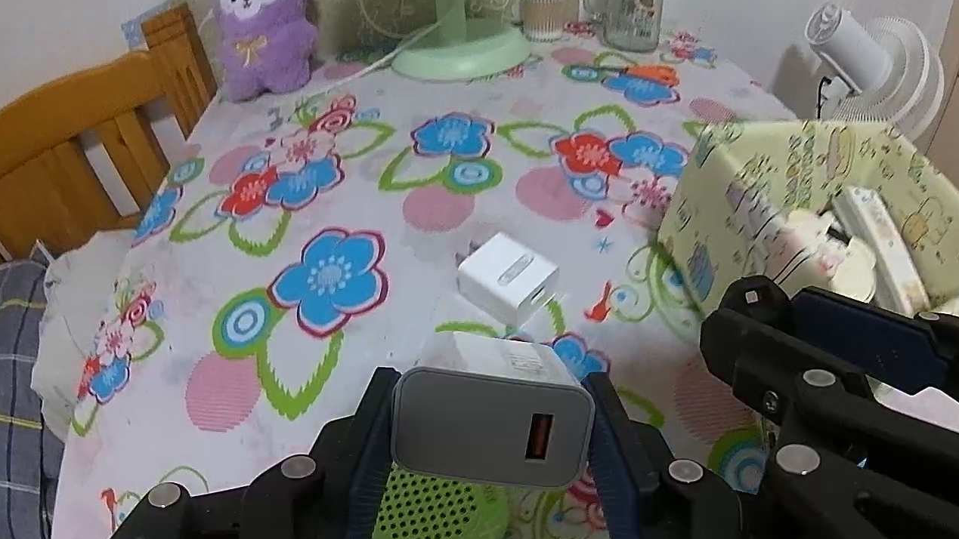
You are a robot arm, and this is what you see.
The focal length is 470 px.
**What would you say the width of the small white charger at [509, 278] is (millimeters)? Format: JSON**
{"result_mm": 50}

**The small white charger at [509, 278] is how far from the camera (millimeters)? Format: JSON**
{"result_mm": 262}

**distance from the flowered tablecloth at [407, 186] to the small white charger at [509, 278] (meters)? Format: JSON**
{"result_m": 0.145}

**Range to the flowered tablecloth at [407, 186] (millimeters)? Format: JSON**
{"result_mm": 364}

